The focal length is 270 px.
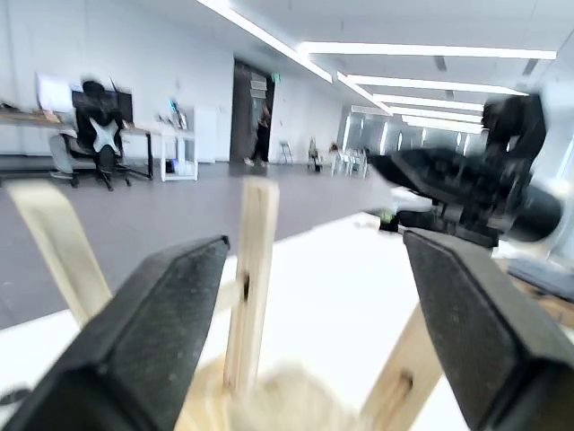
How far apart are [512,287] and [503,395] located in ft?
0.072

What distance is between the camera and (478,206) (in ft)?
0.671

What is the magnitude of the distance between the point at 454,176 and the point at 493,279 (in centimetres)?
16.3

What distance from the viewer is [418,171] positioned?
199 millimetres

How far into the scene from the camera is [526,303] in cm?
5.6

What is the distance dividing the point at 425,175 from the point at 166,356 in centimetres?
19.7

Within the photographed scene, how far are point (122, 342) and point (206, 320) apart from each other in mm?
35

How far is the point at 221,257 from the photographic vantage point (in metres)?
0.095

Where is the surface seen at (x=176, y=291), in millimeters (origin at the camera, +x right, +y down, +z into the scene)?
(-30, 15, 67)

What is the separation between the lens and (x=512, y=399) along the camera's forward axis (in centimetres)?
5.0

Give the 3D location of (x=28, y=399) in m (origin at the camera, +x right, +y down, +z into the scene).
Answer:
(-0.042, 0.026, 0.041)

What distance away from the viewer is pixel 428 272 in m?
0.079

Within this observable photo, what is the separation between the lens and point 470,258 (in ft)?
0.222

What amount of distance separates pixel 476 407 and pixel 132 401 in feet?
0.234

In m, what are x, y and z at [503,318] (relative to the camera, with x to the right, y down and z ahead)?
(0.040, 0.017, 0.053)

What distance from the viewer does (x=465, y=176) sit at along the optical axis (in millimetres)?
199

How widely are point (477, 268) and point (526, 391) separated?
0.084 feet

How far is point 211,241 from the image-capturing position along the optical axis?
90mm
